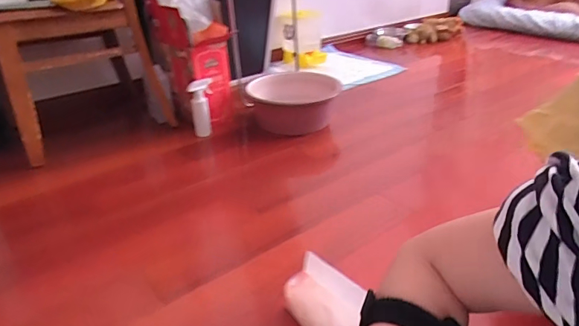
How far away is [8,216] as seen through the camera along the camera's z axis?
1.343m

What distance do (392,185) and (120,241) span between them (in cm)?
72.8

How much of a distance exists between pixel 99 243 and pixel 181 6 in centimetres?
82.2

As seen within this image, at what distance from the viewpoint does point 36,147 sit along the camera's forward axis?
1.316 metres

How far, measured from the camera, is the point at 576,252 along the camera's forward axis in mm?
217

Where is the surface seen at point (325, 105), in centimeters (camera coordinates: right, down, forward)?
(11.8, -18.8, 139.1)

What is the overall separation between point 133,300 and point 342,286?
42.2 cm

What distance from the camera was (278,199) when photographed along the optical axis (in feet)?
3.829

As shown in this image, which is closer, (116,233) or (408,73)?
(116,233)

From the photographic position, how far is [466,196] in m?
1.238

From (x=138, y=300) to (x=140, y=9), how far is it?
1191mm

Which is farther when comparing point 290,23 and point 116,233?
point 290,23

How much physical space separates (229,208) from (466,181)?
0.685m

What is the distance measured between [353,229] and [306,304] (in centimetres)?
28.4

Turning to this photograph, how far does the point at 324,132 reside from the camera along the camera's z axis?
1437mm

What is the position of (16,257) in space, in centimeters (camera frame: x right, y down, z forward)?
(-72.6, 25.1, 113.7)

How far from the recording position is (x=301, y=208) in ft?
3.610

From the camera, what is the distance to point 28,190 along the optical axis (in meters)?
1.415

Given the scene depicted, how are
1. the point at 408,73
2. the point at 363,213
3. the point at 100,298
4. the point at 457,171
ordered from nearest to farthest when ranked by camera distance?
1. the point at 100,298
2. the point at 363,213
3. the point at 457,171
4. the point at 408,73

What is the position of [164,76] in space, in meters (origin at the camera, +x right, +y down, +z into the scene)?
(-0.473, -0.329, 1.621)

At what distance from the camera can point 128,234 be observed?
3.439ft

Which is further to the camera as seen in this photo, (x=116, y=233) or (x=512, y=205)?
(x=116, y=233)

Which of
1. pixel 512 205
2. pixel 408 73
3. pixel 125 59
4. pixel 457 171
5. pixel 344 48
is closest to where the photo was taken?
pixel 512 205
